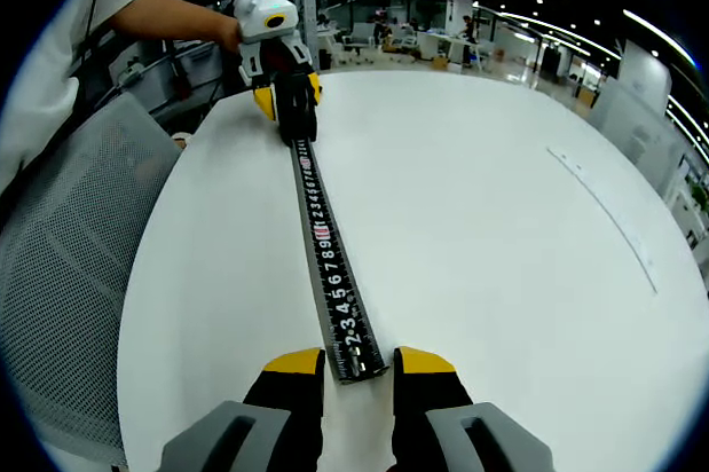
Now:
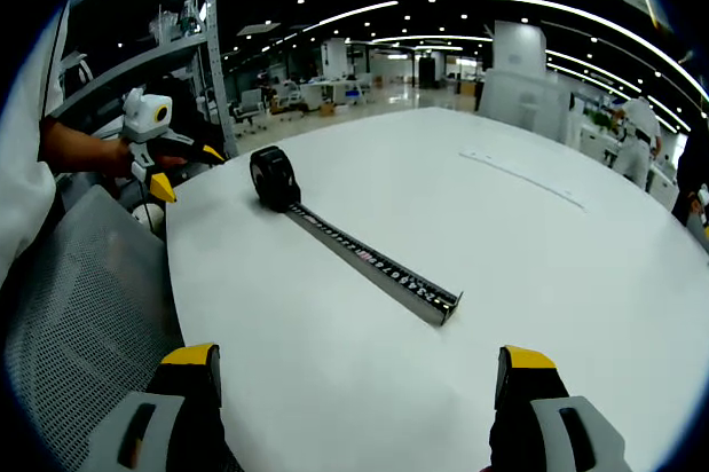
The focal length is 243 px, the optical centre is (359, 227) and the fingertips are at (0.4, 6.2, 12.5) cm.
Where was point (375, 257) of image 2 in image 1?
[332, 240]
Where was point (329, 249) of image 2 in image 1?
[298, 205]
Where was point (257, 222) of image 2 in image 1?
[262, 150]
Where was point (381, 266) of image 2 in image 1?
[329, 258]
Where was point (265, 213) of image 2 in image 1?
[274, 142]
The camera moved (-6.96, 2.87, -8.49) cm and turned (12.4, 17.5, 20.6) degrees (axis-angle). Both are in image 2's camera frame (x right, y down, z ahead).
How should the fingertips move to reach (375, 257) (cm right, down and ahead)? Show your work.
Match in image 1: (332, 240)
Lens distortion: small
With the camera's turn undone = (332, 240) rotated by (-12.4, -17.5, -20.6) degrees = (268, 321)
Parallax in x = 268 - 375 = -107 px
Pixels from centre = 268 - 359 = -91 px
Depth = (focal length * move right - pixels from centre * move ahead) / parallax = (243 * (-6.96) - (-91) * (-8.49)) / (-107) = (-1691.28 - 772.59) / (-107) = -2463.87 / (-107) = 23.0 cm
Right of the camera = (x - centre x) * depth / focal length = (375 - 359) * 23.0 / 243 = 1.5 cm
Down from the camera = (y - centre y) * depth / focal length = (257 - 227) * 23.0 / 243 = 2.8 cm
From the fingertips = (right, down, depth) - fingertips = (1.5, 2.8, 23.0) - (0.4, 6.2, 12.5) = (1.1, -3.4, 10.5) cm
Would the fingertips close on that exact spot? no
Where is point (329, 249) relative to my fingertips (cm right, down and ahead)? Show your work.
Match in image 1: (298, 205)
Lens distortion: small
With the camera's turn undone = (298, 205) rotated by (-12.4, -17.5, -20.6) degrees = (215, 299)
Parallax in x = 215 - 329 = -114 px
Pixels from centre = 215 - 359 = -144 px
Depth = (focal length * move right - pixels from centre * move ahead) / parallax = (243 * (-6.96) - (-144) * (-8.49)) / (-114) = (-1691.28 - 1222.56) / (-114) = -2913.84 / (-114) = 25.6 cm
Right of the camera = (x - centre x) * depth / focal length = (329 - 359) * 25.6 / 243 = -3.2 cm
Down from the camera = (y - centre y) * depth / focal length = (249 - 227) * 25.6 / 243 = 2.3 cm
From the fingertips = (right, down, depth) - fingertips = (-3.2, 2.3, 25.6) - (0.4, 6.2, 12.5) = (-3.6, -3.9, 13.1) cm
Would the fingertips close on that exact spot? no
